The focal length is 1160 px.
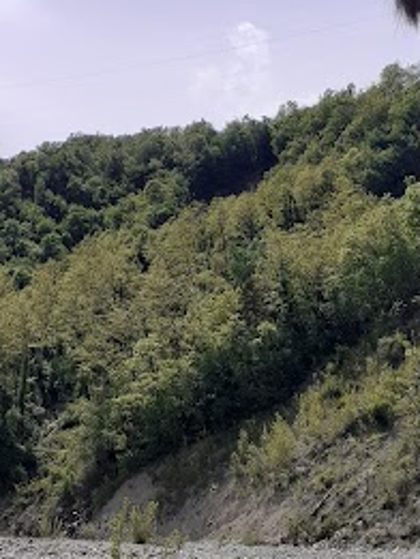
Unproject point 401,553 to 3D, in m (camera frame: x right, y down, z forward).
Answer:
(5.96, 8.52, 35.39)

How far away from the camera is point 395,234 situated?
73253 millimetres

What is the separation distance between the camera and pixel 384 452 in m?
54.3

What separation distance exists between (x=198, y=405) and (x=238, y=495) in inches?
487

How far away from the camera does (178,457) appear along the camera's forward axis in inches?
2715

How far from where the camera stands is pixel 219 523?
5877 centimetres

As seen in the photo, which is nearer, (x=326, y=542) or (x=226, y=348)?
(x=326, y=542)

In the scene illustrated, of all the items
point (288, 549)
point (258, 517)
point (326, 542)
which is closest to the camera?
point (288, 549)

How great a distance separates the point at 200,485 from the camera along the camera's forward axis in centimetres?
6502

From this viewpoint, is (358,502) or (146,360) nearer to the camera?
(358,502)

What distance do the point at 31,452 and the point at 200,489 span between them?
56.9 ft

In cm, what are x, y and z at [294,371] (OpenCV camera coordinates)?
(520, 567, 7094)

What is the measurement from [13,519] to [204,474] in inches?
551

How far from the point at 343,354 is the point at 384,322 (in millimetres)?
3105

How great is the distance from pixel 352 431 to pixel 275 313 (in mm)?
16074

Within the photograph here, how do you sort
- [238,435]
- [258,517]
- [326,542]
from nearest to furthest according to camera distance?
[326,542] → [258,517] → [238,435]

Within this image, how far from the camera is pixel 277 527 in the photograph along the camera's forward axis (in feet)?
174

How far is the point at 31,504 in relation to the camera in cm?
7265

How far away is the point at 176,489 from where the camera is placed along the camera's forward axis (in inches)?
2588

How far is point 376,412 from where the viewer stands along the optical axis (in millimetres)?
57884

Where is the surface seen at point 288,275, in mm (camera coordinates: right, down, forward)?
(5089, -246, 75455)

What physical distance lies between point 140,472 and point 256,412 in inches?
311

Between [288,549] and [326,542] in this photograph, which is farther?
[326,542]
